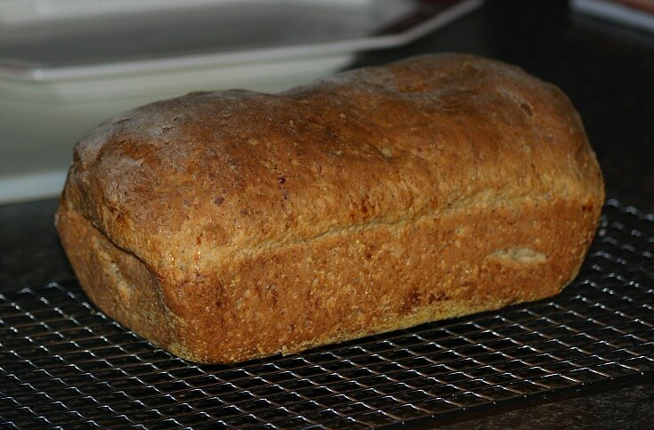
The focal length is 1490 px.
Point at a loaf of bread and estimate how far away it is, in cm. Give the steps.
Position in the image: (332, 206)
Edges: (65, 241), (599, 170)
Size in the image = sqrt((599 - 65)**2 + (241 - 170)**2) = 539 px
True size ~ 24.5 cm
Distance = focal length * true size / size in the image = 1490 * 24.5 / 539 = 67.7 cm
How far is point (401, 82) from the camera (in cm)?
73.1
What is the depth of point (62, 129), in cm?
82.7
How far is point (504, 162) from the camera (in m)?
0.696
